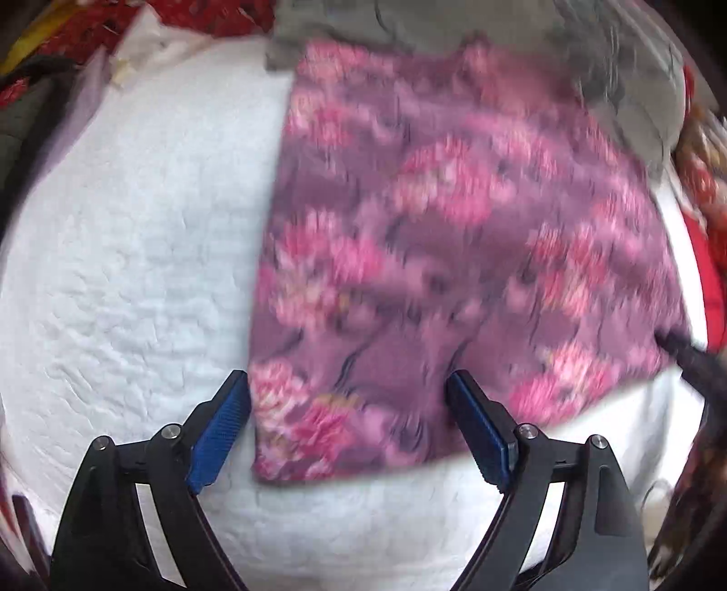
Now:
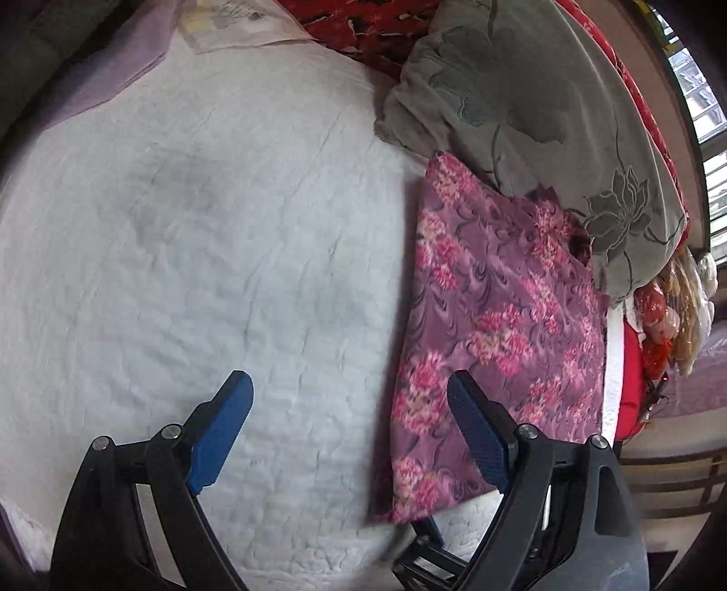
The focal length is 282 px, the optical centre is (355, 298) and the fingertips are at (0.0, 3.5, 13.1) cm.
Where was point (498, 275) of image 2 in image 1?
[424, 120]
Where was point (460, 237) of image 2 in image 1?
[350, 101]
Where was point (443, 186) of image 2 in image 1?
[320, 70]
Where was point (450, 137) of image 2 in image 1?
[331, 34]
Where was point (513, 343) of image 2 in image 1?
[466, 175]
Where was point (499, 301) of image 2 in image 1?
[428, 140]
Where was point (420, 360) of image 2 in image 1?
[293, 220]
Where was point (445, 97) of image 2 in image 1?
[310, 9]
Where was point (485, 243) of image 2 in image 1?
[394, 99]
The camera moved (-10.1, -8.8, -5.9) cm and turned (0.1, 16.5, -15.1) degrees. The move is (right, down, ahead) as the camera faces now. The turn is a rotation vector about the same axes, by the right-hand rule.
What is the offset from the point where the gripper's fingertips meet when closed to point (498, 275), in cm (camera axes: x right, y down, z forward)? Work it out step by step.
Match in image 1: (424, 120)
Lens distortion: too large to triangulate
Estimated depth ~ 21.6 cm
Right of the camera ~ 12.2 cm
Down from the camera ~ -2.0 cm
From the fingertips = (right, down, depth) - fingertips = (12.2, -2.0, 21.6) - (0.0, 3.5, 13.1) = (12.2, -5.5, 8.5) cm
Is that point where the fingertips would close? no
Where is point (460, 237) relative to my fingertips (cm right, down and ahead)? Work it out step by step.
Match in image 1: (350, 101)
Lens distortion: too large to triangulate
Estimated depth ~ 21.0 cm
Right of the camera ~ 8.3 cm
Down from the camera ~ -4.9 cm
From the fingertips = (right, down, depth) - fingertips = (8.3, -4.9, 21.0) - (0.0, 3.5, 13.1) = (8.3, -8.4, 7.9) cm
Is that point where the fingertips would close? no
